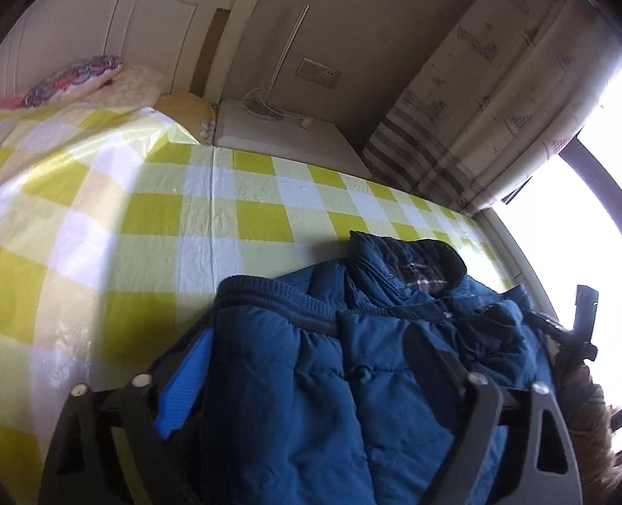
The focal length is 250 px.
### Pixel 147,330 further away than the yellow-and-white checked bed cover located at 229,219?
No

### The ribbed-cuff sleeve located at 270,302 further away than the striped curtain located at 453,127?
No

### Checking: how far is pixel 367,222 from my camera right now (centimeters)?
33.0 cm

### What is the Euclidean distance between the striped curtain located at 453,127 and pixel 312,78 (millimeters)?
562 mm

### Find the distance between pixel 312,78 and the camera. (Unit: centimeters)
82.7 cm

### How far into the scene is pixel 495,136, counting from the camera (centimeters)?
52.9 cm

